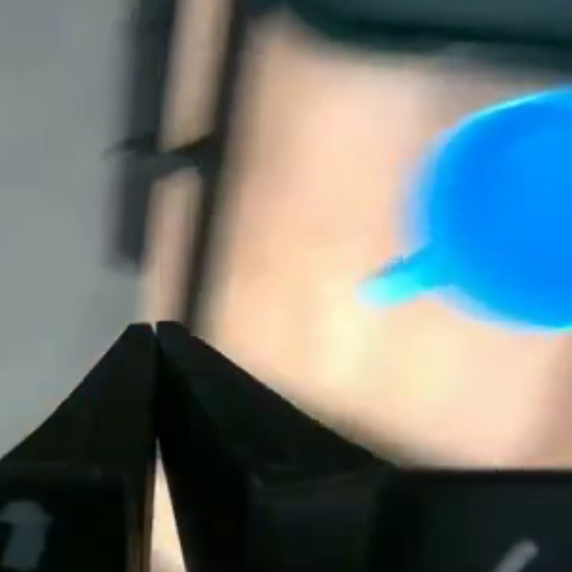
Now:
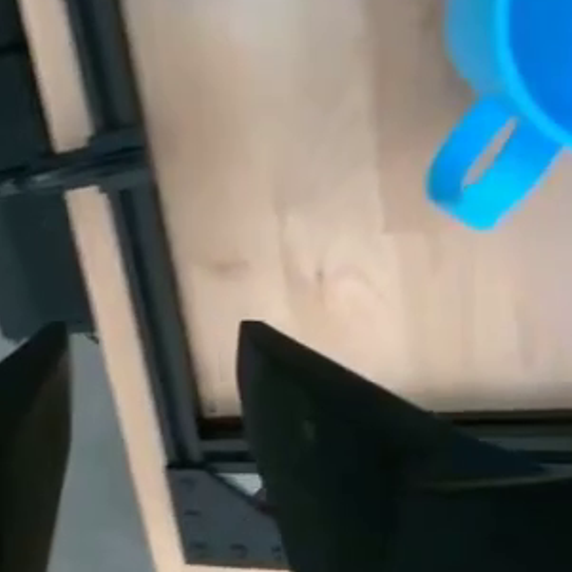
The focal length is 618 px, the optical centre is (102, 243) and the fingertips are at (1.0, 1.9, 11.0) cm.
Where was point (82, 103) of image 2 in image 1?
[198, 119]
